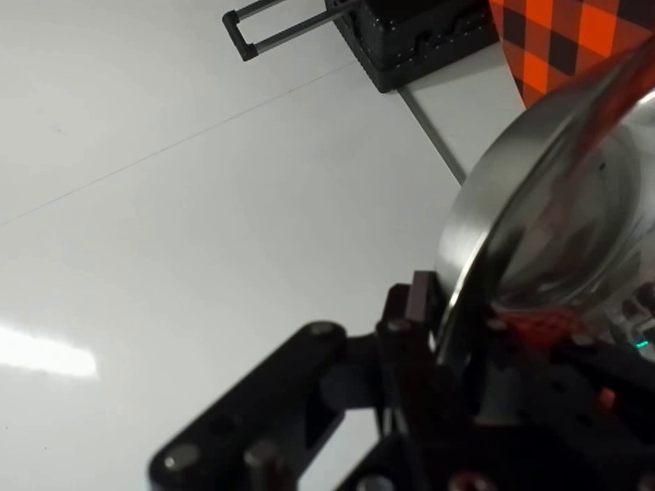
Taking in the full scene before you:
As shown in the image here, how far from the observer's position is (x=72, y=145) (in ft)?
5.188

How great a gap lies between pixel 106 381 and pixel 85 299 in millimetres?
241

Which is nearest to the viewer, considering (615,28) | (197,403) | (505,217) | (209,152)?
(505,217)

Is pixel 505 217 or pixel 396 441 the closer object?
pixel 396 441

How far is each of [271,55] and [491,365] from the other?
1.698 metres

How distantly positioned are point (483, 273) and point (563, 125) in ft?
0.130

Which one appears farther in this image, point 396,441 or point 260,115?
point 260,115

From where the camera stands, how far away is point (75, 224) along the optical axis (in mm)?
1494

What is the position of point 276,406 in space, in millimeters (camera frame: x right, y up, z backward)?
(-10, -32, -100)

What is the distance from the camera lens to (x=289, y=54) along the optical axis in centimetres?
166.5

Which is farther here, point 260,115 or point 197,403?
point 260,115

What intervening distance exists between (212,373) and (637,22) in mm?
1202

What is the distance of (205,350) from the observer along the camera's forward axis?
1.356 metres

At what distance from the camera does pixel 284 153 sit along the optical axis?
1.536 meters

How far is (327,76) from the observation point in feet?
5.342

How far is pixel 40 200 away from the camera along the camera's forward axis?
1.525 metres

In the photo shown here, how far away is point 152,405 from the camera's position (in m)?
1.320

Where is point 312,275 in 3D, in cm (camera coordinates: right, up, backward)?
(-4.3, -8.5, -140.6)

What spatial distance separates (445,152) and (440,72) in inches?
11.59

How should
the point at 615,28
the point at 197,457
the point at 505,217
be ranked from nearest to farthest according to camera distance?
the point at 197,457 < the point at 505,217 < the point at 615,28

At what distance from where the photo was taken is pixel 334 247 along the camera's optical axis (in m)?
1.430

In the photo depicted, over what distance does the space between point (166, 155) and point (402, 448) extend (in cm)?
158.2

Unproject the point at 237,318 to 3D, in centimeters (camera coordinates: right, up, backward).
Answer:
(-24.6, -20.0, -137.9)
